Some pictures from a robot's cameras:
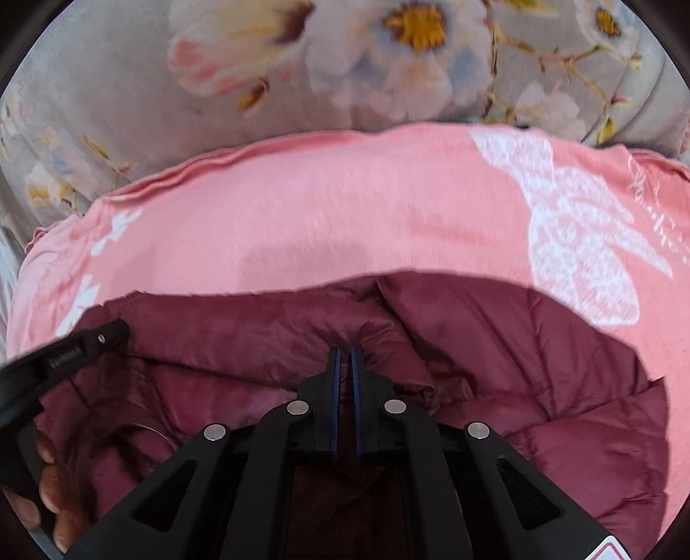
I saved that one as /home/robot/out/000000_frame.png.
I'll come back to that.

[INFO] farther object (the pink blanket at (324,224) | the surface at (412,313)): the pink blanket at (324,224)
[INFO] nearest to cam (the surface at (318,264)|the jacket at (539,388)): the jacket at (539,388)
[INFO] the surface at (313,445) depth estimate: 6.5 cm
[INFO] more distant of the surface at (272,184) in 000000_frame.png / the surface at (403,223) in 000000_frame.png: the surface at (272,184) in 000000_frame.png
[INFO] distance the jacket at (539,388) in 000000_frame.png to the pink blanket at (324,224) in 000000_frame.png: 17.2 cm
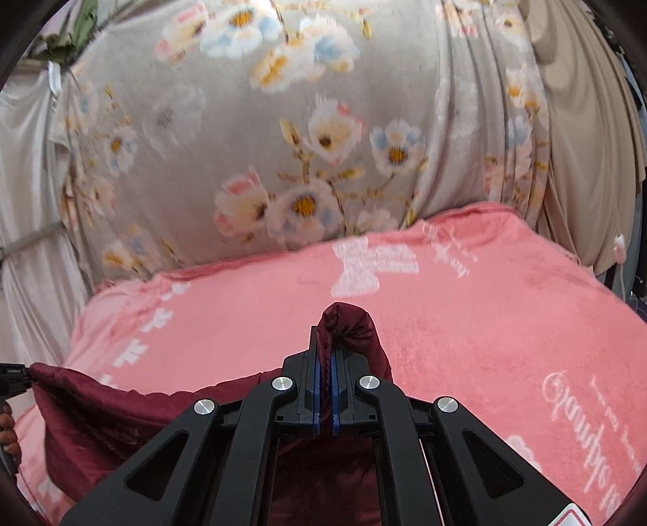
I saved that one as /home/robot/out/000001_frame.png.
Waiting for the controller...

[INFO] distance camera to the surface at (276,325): 48.2 cm
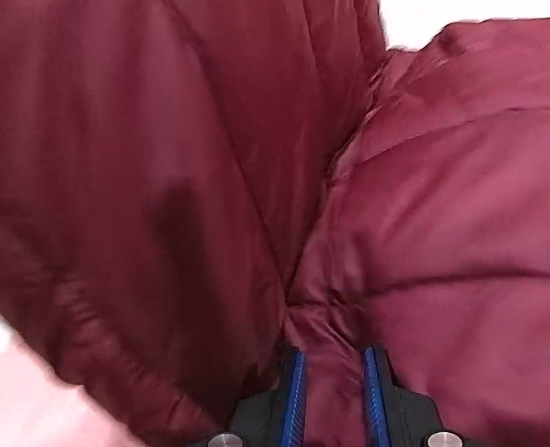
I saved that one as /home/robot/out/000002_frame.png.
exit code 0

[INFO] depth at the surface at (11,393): 24.6 cm
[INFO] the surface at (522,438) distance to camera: 7.8 cm
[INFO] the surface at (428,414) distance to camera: 8.1 cm
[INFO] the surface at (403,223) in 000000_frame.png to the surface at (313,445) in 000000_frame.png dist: 15.7 cm
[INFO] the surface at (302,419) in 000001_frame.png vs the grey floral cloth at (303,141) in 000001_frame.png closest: the surface at (302,419) in 000001_frame.png
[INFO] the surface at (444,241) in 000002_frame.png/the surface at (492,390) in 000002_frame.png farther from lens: the surface at (444,241) in 000002_frame.png
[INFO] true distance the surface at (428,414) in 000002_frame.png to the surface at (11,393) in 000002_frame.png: 28.3 cm
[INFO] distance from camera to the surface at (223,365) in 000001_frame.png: 40.4 cm
